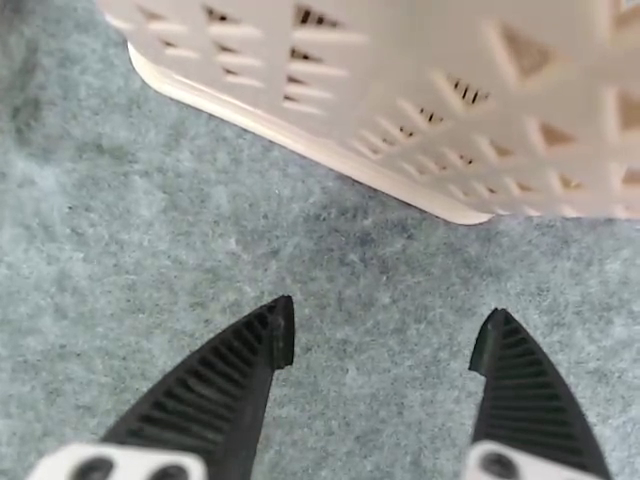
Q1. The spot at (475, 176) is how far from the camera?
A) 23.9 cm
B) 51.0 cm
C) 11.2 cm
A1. C

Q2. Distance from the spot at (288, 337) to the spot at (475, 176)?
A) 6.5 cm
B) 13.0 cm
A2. A

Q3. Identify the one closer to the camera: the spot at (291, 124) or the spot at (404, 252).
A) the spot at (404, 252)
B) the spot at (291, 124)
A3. B

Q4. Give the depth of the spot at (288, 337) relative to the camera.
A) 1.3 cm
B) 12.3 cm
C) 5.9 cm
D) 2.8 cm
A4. B

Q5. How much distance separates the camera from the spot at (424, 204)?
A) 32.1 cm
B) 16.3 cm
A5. B

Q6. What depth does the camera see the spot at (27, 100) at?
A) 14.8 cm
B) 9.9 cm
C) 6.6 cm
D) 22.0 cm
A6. A

